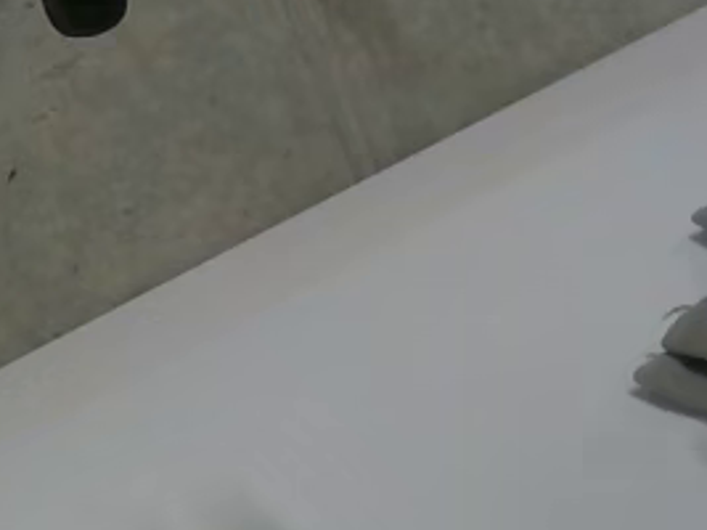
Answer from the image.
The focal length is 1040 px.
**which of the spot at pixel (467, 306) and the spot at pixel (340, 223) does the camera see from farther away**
spot at pixel (340, 223)

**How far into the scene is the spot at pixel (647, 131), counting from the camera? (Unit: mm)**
515

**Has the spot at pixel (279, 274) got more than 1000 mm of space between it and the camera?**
no

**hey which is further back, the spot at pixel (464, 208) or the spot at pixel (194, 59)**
spot at pixel (194, 59)

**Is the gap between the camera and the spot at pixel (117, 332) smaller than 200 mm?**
no

